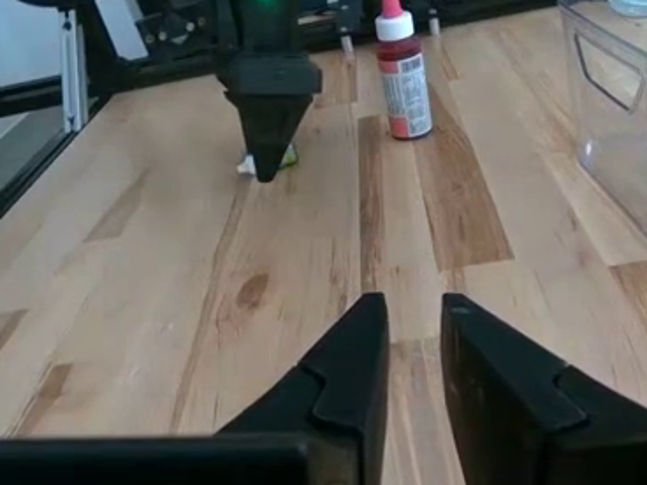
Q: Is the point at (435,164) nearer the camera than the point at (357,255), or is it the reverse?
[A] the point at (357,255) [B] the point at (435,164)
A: [A] the point at (357,255)
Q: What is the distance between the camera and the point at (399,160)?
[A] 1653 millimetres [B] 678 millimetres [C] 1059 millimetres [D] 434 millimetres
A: [D] 434 millimetres
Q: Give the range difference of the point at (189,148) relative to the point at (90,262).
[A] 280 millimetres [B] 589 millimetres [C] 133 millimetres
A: [C] 133 millimetres
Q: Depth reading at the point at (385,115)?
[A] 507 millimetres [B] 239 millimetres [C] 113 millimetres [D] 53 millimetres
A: [A] 507 millimetres
